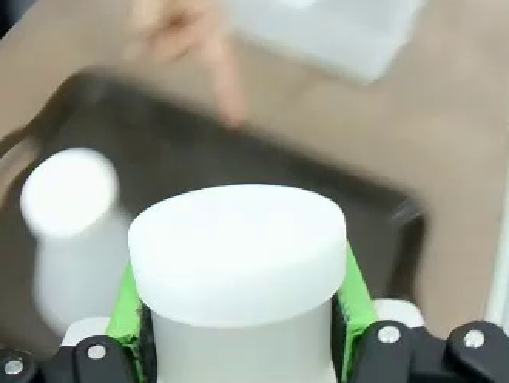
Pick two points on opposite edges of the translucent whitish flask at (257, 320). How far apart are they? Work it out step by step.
True size ≈ 3.7 cm
Endpoints: (154, 332), (329, 313)
Size in the image = sqrt((329 - 154)^2 + (332 - 313)^2) = 176 px
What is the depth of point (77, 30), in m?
0.638
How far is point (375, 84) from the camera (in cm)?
63.0
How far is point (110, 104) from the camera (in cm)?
57.0
